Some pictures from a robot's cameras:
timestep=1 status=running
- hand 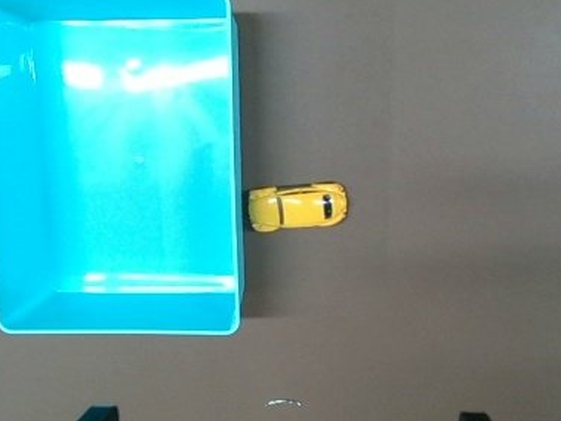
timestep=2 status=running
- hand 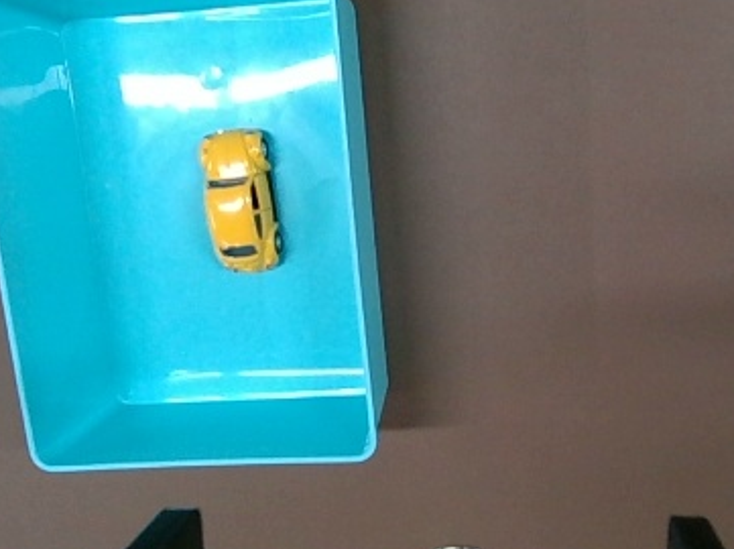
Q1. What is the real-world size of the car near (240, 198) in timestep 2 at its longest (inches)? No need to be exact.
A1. 4 inches.

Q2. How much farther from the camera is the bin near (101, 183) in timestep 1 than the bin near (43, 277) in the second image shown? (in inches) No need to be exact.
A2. 3 inches.

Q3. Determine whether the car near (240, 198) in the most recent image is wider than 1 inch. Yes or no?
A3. Yes.

